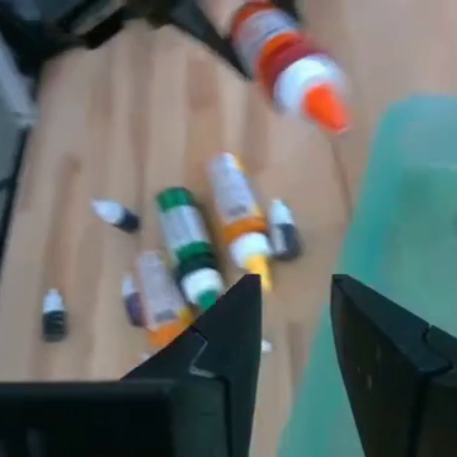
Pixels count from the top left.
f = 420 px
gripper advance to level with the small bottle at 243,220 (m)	0.19
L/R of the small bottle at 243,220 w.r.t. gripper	left
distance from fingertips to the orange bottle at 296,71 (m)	0.11
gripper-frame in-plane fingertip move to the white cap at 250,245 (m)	left: 0.02, then down: 0.06
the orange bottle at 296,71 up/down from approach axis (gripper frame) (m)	up: 0.06
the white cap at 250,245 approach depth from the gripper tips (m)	0.18
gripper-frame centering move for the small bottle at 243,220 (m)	left: 0.03, then down: 0.05
